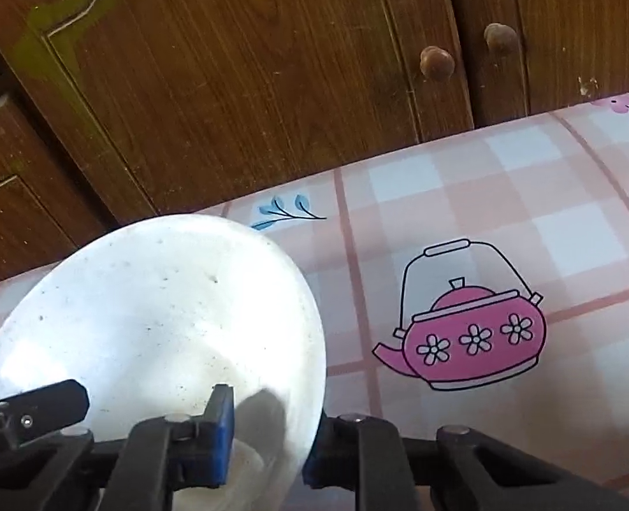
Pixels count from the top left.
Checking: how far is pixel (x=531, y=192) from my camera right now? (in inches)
8.1
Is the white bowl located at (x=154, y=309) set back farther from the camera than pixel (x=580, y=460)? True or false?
true
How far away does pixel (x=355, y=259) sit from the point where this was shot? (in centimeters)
21.2
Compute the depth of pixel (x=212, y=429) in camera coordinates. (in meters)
0.097
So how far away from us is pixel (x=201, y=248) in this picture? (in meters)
0.165
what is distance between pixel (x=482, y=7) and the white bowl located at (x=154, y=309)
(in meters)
0.327
